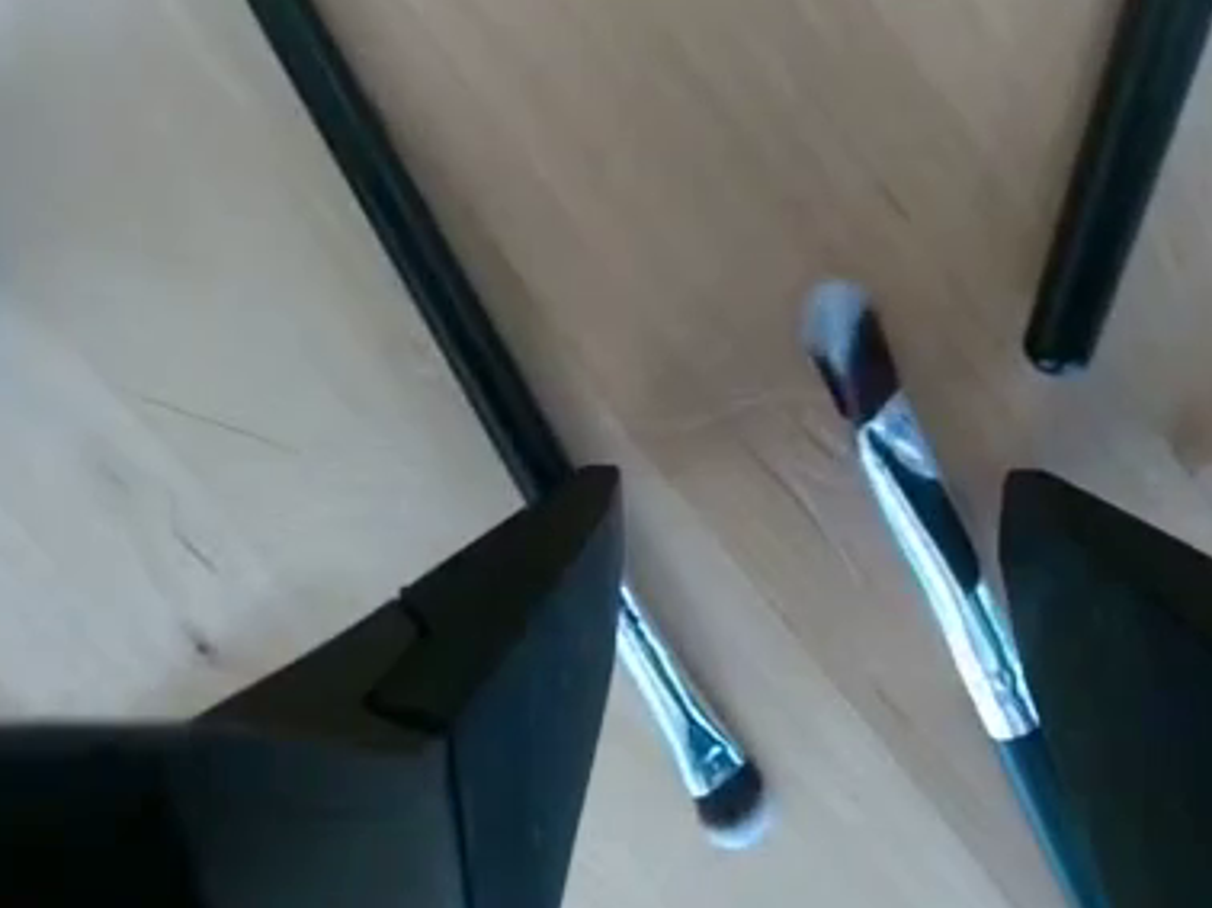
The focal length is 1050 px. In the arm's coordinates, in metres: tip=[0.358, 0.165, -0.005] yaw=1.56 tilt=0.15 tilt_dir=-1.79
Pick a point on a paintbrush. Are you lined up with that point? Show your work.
Paintbrush: at (841, 325)
Going straight down, the gripper lands at: (829, 491)
Gap right in the image ≈ 0.001 m
Gap up in the image ≈ 0.019 m
Image right, in the arm's axes = (cos(yaw), sin(yaw)) = (cos(1.56), sin(1.56)) = (0.011, 1.000)
Image up, in the arm's axes = (-sin(yaw), cos(yaw)) = (-1.000, 0.011)
Move = gap right * image right + gap up * image up = 0.001 * (0.011, 1.000) + 0.019 * (-1.000, 0.011) = (-0.019, 0.001) m
Goal = tip + move = (0.358, 0.165) + (-0.019, 0.001) = (0.339, 0.166) m
Length of the move = sqrt((-0.019)^2 + 0.001^2) = 0.019 m
Lined up (within 0.02 m)? 0.019 < 0.02, so yes
